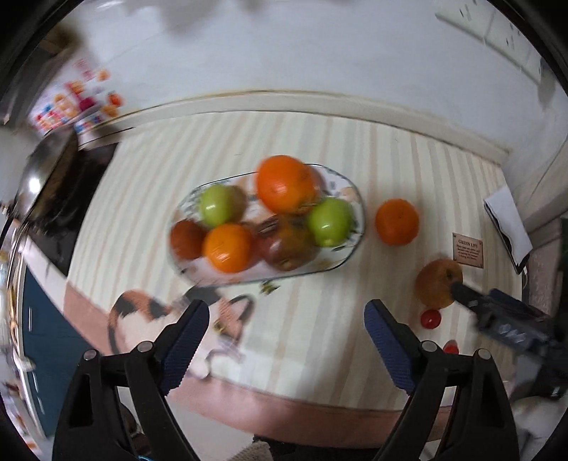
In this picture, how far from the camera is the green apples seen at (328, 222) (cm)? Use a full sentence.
Measured from the camera, the green apples seen at (328, 222) is 23.5 cm away.
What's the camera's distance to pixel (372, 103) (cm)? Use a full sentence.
From where the picture was taken, pixel (372, 103) is about 31.5 cm away.
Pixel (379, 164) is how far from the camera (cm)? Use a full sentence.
In this image, the depth of pixel (379, 164) is roughly 31.9 cm.
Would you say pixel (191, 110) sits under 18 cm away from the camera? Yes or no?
no
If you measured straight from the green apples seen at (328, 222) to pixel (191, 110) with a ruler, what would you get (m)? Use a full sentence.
The direct distance between the green apples seen at (328, 222) and pixel (191, 110) works out to 0.420 m.
